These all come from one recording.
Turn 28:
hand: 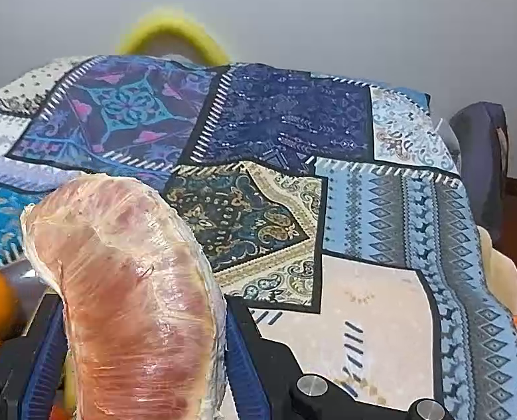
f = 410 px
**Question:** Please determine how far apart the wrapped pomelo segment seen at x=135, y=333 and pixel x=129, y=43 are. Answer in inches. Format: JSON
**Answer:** {"answer_in": 50.1}

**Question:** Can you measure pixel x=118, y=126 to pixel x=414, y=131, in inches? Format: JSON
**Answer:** {"answer_in": 14.2}

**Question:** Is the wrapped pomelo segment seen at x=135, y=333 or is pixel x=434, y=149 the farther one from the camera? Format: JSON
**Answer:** {"answer": "pixel x=434, y=149"}

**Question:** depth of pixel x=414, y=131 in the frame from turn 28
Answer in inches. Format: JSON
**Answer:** {"answer_in": 18.6}

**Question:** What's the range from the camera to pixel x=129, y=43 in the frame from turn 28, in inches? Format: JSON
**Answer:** {"answer_in": 46.5}

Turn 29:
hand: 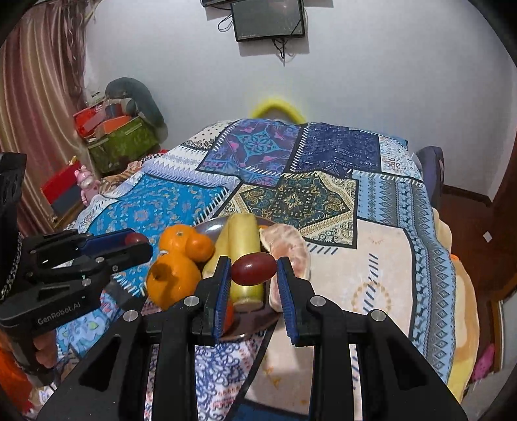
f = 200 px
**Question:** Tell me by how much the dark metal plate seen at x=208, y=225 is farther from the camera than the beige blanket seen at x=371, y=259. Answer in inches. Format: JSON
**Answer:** {"answer_in": 3.0}

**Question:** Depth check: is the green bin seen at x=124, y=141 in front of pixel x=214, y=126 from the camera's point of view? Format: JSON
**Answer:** {"answer": false}

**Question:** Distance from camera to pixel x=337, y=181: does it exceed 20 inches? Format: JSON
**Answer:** {"answer": false}

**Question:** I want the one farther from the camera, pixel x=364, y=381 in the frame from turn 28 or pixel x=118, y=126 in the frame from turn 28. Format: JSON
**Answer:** {"answer": "pixel x=118, y=126 in the frame from turn 28"}

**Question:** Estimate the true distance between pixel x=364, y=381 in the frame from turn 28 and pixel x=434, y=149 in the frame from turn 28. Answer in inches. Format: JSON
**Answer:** {"answer_in": 12.2}

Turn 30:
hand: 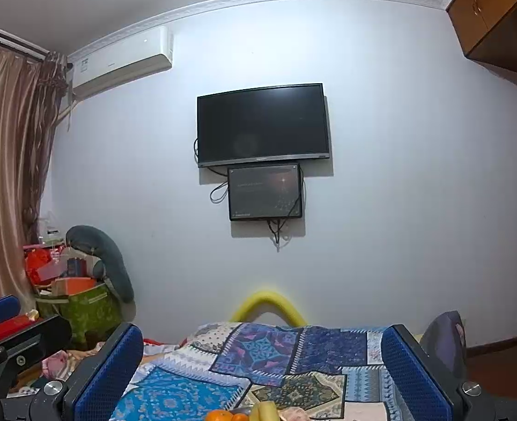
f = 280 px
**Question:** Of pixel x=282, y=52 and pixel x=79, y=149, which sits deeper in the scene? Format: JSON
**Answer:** {"answer": "pixel x=79, y=149"}

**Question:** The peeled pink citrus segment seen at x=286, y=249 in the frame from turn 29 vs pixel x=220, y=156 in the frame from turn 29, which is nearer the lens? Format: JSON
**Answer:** {"answer": "peeled pink citrus segment seen at x=286, y=249 in the frame from turn 29"}

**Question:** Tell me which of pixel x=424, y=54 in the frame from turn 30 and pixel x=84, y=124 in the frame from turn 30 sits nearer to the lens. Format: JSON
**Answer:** {"answer": "pixel x=424, y=54 in the frame from turn 30"}

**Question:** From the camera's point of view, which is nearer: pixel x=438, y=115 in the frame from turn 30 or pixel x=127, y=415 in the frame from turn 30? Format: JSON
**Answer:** {"answer": "pixel x=127, y=415 in the frame from turn 30"}

